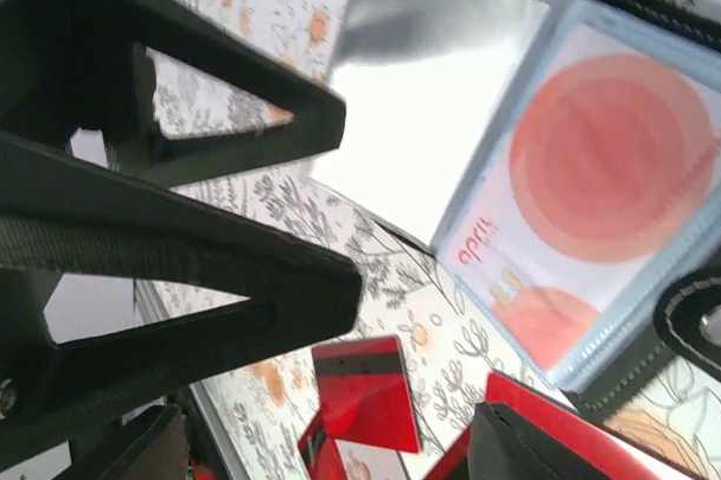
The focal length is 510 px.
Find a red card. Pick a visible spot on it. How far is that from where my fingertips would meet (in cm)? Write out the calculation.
Where the fingertips would meet: at (334, 430), depth ≈ 9.5 cm
Red card: at (368, 416), depth ≈ 26.3 cm
Ahead = object depth - fingertip depth = 26.3 - 9.5 = 16.8 cm
Right of the fingertips ≈ 2.1 cm
Down from the fingertips ≈ 5.2 cm
Distance = sqrt(ahead^2 + right^2 + down^2) = sqrt(16.8^2 + 2.1^2 + 5.2^2) = 17.7 cm
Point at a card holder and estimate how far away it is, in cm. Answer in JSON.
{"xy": [658, 109], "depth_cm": 12.1}
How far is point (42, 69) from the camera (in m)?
0.119
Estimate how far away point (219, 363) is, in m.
0.095
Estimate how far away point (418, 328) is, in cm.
22.5
